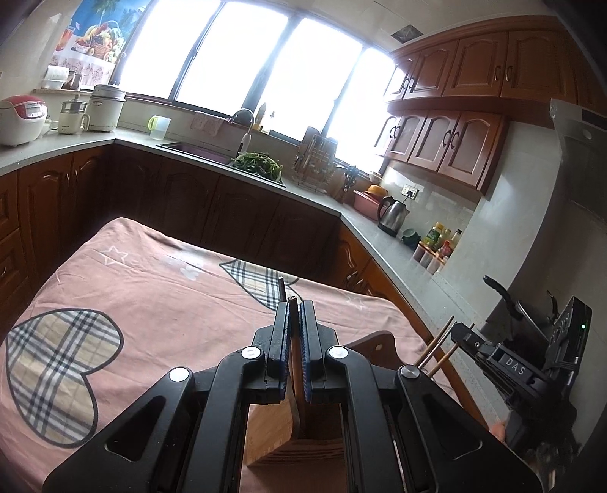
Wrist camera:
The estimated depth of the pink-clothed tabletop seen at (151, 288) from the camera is 340 mm.
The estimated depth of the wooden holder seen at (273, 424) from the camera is 151 mm.
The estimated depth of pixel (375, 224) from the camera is 1521 mm.
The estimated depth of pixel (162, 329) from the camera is 285 mm.
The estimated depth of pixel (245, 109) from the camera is 1410 mm.
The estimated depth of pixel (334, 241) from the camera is 1323 mm.
